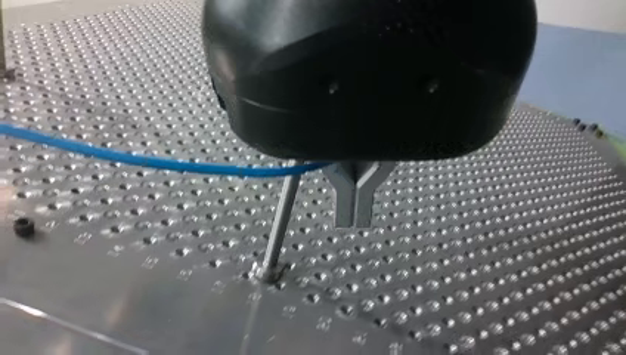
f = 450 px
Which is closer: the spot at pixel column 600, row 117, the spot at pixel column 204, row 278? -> The spot at pixel column 204, row 278.
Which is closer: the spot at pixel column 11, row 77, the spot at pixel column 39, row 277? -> The spot at pixel column 39, row 277.
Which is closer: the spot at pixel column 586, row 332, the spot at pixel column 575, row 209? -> The spot at pixel column 586, row 332.
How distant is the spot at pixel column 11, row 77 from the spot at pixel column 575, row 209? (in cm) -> ~54 centimeters.
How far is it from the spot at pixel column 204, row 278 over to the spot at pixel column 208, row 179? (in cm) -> ~10 centimeters.
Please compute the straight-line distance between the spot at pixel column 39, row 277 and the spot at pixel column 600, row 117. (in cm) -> ~111 centimeters.
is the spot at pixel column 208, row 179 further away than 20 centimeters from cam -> Yes.
